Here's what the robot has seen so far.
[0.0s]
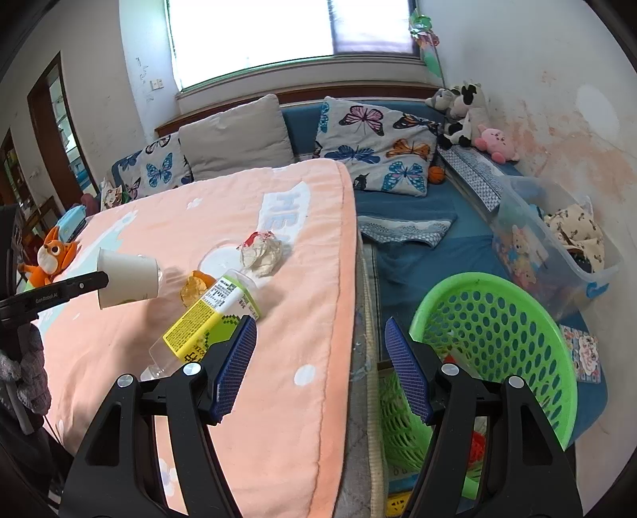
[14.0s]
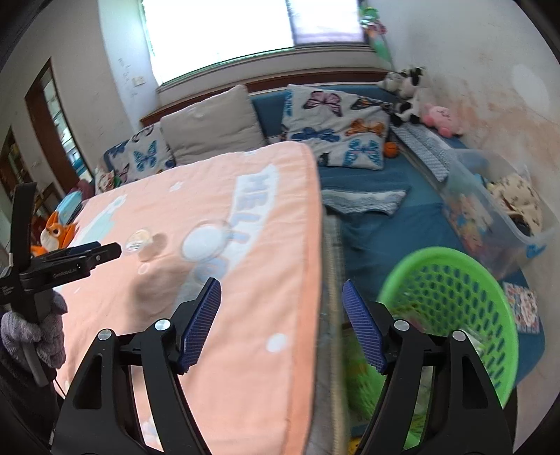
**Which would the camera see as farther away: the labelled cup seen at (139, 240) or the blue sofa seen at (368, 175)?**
The blue sofa

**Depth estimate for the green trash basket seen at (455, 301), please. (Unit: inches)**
10.1 inches

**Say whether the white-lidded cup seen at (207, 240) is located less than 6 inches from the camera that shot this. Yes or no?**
No

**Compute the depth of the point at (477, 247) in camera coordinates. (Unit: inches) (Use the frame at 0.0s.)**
28.0 inches

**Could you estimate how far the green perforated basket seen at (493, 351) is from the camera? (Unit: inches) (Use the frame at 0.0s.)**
11.6 inches

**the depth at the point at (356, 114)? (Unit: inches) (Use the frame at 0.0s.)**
40.1 inches

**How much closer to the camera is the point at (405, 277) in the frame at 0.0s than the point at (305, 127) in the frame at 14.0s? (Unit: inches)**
15.6 inches

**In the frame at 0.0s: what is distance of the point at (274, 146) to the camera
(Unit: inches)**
43.6 inches

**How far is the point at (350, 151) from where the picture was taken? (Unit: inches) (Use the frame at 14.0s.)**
38.6 inches

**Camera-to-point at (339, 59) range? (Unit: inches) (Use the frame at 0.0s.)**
55.6 inches

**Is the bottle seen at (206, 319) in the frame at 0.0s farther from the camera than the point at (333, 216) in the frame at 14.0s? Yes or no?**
No

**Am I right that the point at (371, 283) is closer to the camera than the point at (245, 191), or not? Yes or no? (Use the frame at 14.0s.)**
No

